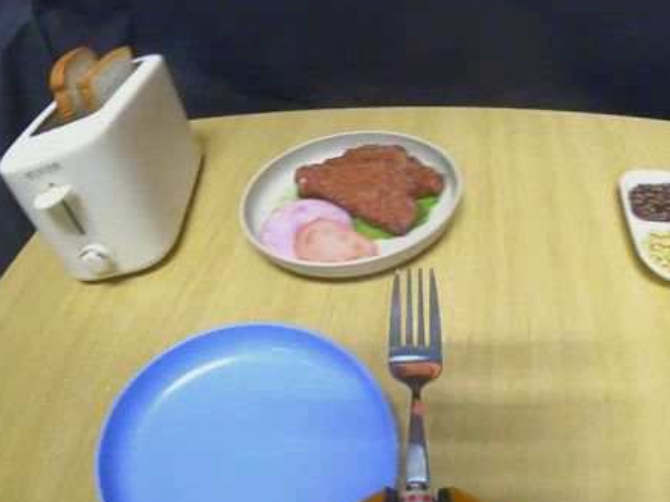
which of pixel (313, 226) and the blue plate located at (244, 452) does the camera see from farther away
pixel (313, 226)
distance camera the white toaster located at (103, 170)
(in centimetres) A rough figure will do. Leave out the unit.
37
Determine whether pixel (35, 379) or pixel (460, 357) is closer to the camera.
pixel (460, 357)
How far away from the viewer does pixel (278, 403) sit? (in centimetres) A rough figure will do. Leave out the unit.
32
Which of pixel (116, 80) and pixel (209, 441) is at the front, depth-wise?
pixel (209, 441)
Could you work out the distance between pixel (209, 441) and the white toaster located at (103, 170)? (in centimetres) A rough figure will do. Leave out the unit.
25
